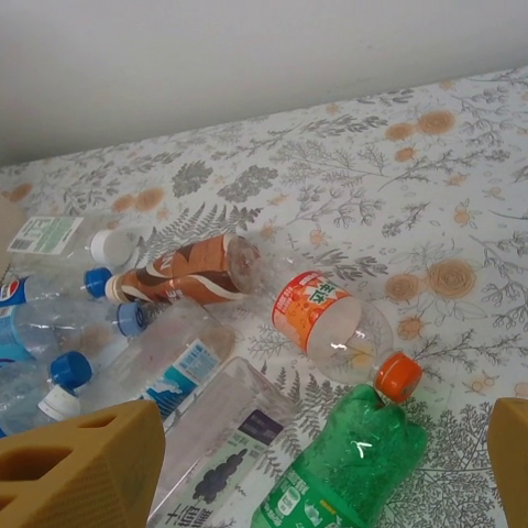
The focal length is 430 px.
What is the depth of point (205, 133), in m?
0.596
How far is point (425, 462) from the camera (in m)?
0.290
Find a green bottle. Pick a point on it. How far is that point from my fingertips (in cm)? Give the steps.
Where the fingertips would meet: pixel (326, 421), depth ≈ 9.4 cm
Green bottle: pixel (338, 486), depth ≈ 24.5 cm
Forward = object depth - fingertip depth = 24.5 - 9.4 = 15.1 cm
Right of the fingertips ≈ 0.8 cm
Down from the fingertips ≈ 9.3 cm
Distance = √(forward² + right² + down²) = √(15.1² + 0.8² + 9.3²) = 17.8 cm
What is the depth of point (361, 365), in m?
0.297
